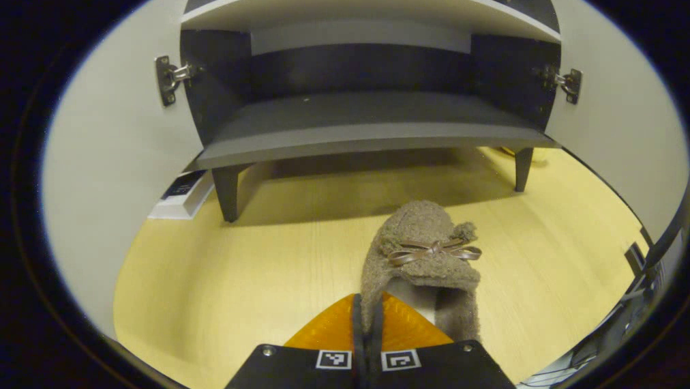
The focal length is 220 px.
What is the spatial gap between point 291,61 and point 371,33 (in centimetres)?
15.5

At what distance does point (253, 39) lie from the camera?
26.6 centimetres

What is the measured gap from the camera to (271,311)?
180 millimetres

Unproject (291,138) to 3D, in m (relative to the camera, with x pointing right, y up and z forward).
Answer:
(-0.052, 0.060, 0.199)

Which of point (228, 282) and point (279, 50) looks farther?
point (279, 50)

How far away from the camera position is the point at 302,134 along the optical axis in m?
0.203

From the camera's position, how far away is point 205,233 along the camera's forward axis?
0.262 meters

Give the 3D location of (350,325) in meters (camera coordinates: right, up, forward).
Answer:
(0.001, -0.080, 0.097)

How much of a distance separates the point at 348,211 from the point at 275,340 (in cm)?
20.1

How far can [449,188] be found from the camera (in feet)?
1.014

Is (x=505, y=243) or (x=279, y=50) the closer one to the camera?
(x=505, y=243)

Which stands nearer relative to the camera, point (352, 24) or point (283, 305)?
point (283, 305)

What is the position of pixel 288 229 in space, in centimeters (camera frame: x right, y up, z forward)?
(-7.3, -5.1, 26.7)

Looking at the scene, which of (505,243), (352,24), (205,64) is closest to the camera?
(205,64)

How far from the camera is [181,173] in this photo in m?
0.165

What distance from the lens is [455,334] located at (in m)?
0.116

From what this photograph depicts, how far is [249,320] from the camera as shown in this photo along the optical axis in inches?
6.65

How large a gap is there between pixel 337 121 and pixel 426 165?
0.202 m

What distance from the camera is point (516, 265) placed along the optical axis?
185 millimetres

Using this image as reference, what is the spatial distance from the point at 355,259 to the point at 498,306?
0.167 m

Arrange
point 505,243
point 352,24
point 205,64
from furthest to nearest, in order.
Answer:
point 352,24 > point 505,243 > point 205,64

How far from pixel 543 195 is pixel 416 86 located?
348 millimetres

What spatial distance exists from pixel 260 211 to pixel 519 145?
1.171 feet
